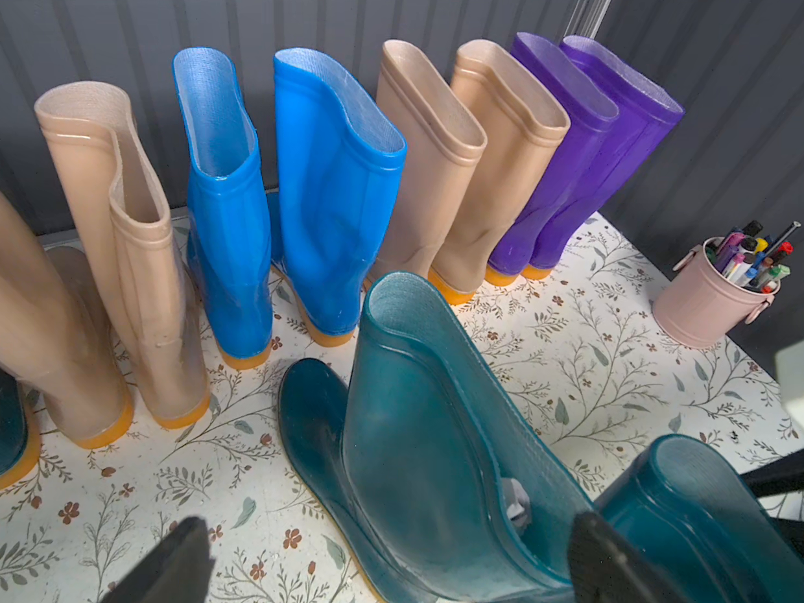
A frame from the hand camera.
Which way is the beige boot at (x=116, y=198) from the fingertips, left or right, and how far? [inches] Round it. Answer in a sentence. Relative to the jaws, the side-to-side position of the beige boot at (x=116, y=198) is 6 in left.
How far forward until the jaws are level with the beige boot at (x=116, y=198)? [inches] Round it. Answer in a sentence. The gripper's remaining advance to be level with the beige boot at (x=116, y=198) is 7 in.
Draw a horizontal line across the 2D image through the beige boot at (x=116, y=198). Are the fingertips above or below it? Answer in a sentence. The fingertips appear below the beige boot at (x=116, y=198) in the 2D image.
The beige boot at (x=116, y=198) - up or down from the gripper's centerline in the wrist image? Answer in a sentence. Judging by the wrist camera, the tool tip reaches alignment with the beige boot at (x=116, y=198) by moving up.
